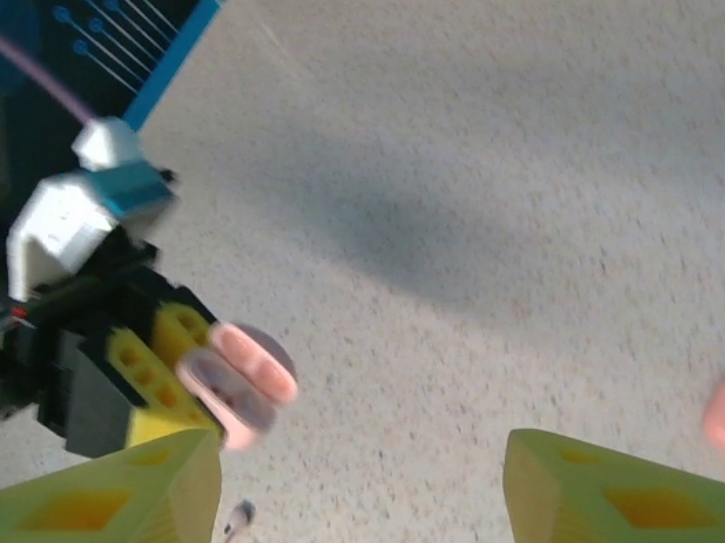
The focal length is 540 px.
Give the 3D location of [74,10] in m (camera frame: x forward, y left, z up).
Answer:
(0.669, 0.369, 0.336)

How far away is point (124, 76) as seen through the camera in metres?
0.743

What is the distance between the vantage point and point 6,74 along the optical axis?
0.637m

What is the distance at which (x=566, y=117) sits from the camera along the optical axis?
1.374 ft

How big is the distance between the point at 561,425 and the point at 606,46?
299mm

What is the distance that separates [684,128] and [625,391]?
0.189 metres

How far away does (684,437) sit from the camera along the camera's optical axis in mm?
306

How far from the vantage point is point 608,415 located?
0.327 metres

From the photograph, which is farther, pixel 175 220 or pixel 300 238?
pixel 175 220

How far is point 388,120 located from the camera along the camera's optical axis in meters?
0.504

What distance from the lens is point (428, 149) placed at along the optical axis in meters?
0.469

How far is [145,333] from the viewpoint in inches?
10.05

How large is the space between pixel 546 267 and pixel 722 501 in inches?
12.85

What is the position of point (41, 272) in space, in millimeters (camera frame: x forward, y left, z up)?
(222, 135, -1)

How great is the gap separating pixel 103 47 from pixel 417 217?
542 mm

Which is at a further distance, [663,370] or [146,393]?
[663,370]

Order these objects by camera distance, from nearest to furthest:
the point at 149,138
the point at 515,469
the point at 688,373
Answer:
the point at 515,469 → the point at 688,373 → the point at 149,138

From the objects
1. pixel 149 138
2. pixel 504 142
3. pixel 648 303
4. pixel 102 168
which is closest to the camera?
pixel 102 168

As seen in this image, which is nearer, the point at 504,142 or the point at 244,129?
the point at 504,142

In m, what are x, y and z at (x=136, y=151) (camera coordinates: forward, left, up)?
(0.223, 0.095, 0.050)

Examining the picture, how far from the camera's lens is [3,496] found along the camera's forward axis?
68 millimetres

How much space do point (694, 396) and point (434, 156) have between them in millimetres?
263

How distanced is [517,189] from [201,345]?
270mm
